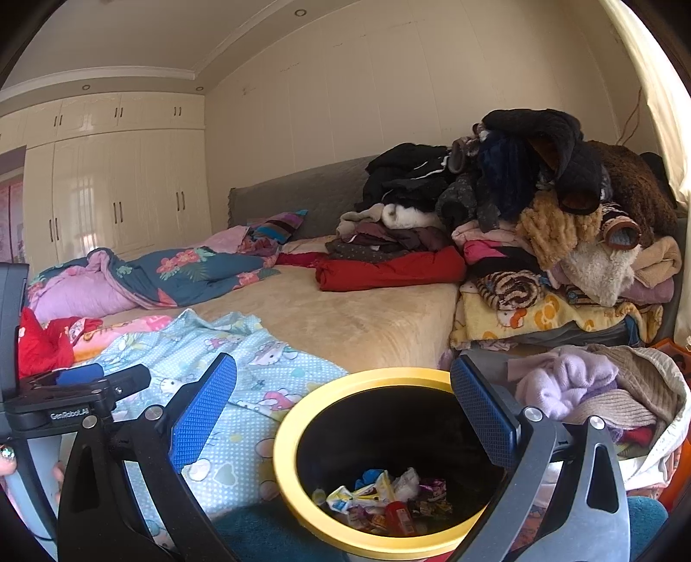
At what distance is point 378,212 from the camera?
102.5 cm

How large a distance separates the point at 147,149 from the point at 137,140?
0.618ft

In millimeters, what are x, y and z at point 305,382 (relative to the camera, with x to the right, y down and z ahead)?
(-61, 156, 397)

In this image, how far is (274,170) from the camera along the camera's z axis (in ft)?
7.245

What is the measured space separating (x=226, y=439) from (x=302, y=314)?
0.480 m

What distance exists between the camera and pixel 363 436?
0.363 metres

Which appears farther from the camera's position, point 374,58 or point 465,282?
point 374,58

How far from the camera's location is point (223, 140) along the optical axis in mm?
2512

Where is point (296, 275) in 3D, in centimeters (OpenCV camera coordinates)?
(-21.8, -4.1, 122.6)

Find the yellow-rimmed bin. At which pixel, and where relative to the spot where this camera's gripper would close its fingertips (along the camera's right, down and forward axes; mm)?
(302, 415), offset (-50, 122, 161)

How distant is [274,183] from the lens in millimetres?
2044

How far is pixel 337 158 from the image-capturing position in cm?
184.6

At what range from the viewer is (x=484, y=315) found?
72.8cm

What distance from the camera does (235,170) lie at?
2.516 meters

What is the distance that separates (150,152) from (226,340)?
2.970 metres

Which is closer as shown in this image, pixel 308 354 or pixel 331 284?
pixel 308 354

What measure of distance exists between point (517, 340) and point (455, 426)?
54.1 cm

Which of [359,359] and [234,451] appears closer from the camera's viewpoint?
[234,451]
